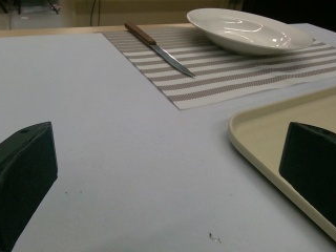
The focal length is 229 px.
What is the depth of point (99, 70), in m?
0.286
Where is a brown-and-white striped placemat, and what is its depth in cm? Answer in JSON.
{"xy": [247, 72], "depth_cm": 33.2}
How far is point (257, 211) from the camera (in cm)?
15.5
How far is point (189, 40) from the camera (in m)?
0.413
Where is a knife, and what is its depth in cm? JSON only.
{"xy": [157, 48], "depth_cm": 35.2}
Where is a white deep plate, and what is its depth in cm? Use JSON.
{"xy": [249, 31], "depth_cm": 45.6}
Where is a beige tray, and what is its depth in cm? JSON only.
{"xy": [257, 137], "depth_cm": 21.2}
